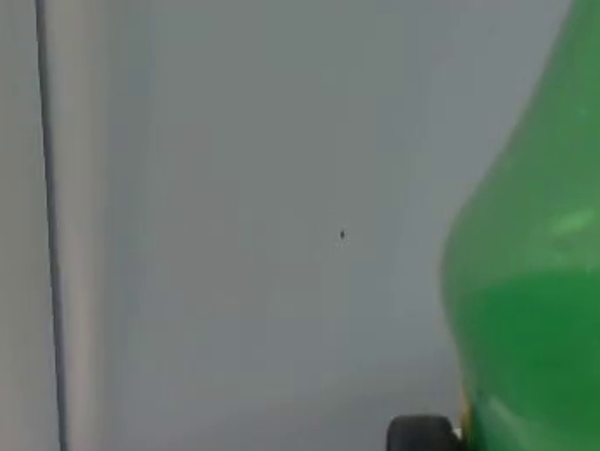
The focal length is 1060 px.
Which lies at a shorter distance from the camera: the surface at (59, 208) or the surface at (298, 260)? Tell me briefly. The surface at (59, 208) is closer to the camera.
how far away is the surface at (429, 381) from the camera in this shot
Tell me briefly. The camera is 442 millimeters from the surface at (429, 381).
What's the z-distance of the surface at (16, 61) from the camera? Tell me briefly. The depth is 280 millimeters.
